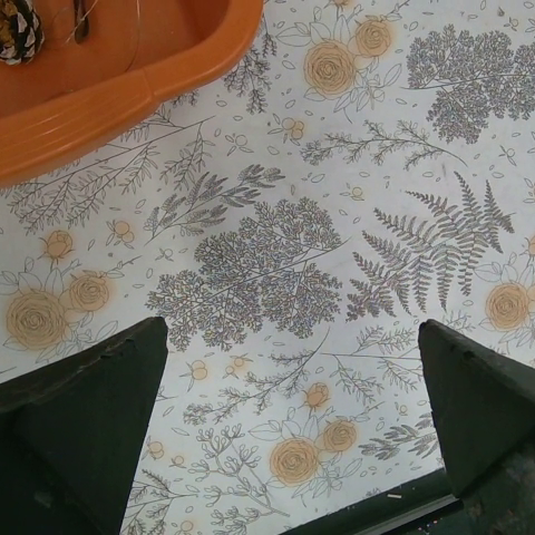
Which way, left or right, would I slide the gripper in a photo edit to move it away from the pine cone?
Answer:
right
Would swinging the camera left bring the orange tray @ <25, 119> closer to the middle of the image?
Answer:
yes
